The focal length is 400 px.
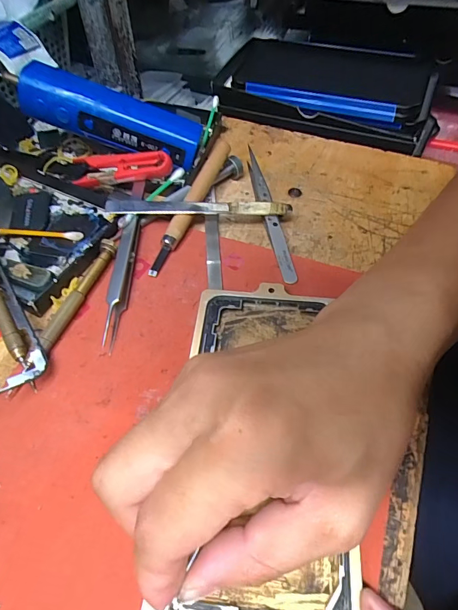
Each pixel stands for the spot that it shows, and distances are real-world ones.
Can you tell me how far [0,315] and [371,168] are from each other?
295 mm

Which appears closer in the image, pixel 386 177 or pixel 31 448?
pixel 31 448

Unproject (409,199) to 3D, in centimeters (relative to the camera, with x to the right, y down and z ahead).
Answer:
(14.0, -8.2, 30.9)

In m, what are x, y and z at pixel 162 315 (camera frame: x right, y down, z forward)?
(-0.041, 0.006, 0.242)

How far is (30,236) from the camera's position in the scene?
0.28 metres

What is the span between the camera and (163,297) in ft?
0.82

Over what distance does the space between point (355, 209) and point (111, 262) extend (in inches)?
7.24

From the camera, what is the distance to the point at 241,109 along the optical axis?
373 mm

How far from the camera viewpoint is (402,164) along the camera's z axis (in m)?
0.33

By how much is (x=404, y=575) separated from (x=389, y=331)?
10.5cm

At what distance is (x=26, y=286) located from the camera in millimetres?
246

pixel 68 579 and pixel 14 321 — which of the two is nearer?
pixel 68 579

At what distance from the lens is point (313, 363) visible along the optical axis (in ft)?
0.48

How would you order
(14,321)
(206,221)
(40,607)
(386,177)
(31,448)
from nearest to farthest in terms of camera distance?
1. (40,607)
2. (31,448)
3. (14,321)
4. (206,221)
5. (386,177)

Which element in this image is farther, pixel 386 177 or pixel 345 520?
pixel 386 177

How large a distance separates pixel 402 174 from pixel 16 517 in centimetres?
34.5

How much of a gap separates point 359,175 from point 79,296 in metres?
0.24

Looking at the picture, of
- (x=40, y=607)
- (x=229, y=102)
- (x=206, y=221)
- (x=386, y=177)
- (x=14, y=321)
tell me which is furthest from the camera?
(x=229, y=102)

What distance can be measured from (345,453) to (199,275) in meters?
0.16

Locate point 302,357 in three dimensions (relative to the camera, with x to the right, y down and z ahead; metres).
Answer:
(0.028, 0.020, 0.153)

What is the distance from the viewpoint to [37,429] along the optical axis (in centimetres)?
20.1

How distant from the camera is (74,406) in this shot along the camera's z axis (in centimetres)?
20.9

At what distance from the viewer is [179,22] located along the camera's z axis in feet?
2.14
